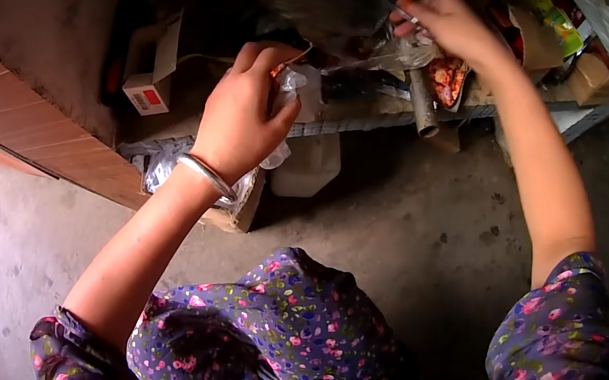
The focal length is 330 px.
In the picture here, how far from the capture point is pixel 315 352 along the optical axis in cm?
41.2

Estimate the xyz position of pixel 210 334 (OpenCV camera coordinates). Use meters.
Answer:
(-0.148, 0.243, 0.486)

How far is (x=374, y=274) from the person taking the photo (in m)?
0.803

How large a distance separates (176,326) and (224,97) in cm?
36.8

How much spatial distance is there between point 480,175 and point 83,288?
98.0 centimetres

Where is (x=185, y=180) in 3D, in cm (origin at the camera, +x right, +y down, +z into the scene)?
(-10.0, -0.7, 26.3)

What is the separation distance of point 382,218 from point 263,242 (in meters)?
0.311

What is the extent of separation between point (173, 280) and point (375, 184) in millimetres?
589

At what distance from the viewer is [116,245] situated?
10.18 inches

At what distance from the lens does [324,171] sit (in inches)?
24.68

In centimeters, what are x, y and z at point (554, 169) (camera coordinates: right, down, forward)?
(26.0, -1.1, 26.1)

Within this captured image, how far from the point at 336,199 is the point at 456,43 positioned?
598mm

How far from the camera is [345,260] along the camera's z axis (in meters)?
0.810

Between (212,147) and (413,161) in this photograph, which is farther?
(413,161)

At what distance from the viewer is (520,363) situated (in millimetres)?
213

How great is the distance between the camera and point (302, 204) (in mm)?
835

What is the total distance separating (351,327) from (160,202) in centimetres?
31.1

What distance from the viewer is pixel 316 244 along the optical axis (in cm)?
81.4

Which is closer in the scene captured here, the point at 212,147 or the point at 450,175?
the point at 212,147

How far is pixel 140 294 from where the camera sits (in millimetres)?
267
